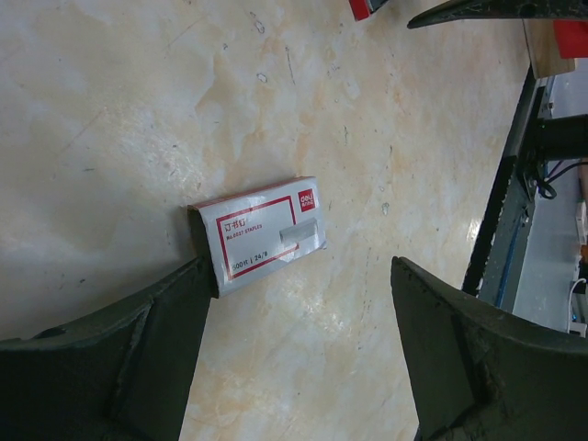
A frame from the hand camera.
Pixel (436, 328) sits 10 cm from the camera.
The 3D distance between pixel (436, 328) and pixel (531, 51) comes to 60 cm.
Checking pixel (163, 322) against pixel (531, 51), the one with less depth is pixel (163, 322).
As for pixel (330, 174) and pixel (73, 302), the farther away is pixel (330, 174).
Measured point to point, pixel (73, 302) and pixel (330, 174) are 14 cm apart.
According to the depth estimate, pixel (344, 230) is 22 cm from the camera.
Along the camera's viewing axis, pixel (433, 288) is 11 cm out.
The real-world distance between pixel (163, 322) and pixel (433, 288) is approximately 8 cm.
